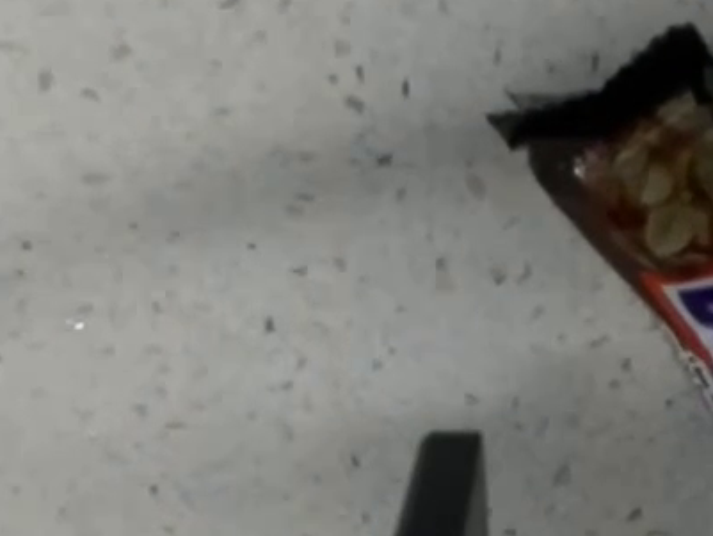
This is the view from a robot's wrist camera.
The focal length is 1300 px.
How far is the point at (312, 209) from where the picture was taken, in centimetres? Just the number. 21.5
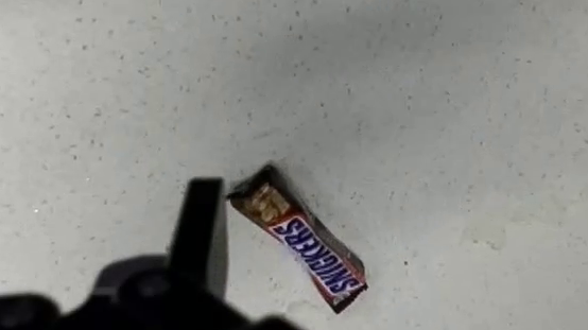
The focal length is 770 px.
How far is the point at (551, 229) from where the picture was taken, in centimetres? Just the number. 56.2
